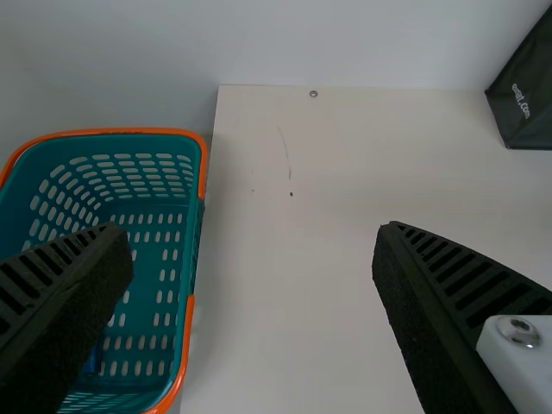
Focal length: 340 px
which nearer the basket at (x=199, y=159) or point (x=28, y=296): Point (x=28, y=296).
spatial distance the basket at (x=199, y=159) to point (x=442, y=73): 44.1 centimetres.
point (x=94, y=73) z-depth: 58.0 centimetres.
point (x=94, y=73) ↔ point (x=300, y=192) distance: 41.7 centimetres.
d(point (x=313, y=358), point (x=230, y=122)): 38.3 centimetres.
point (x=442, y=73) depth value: 57.7 centimetres.
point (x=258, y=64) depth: 56.6 centimetres.
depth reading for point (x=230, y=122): 56.9 centimetres.
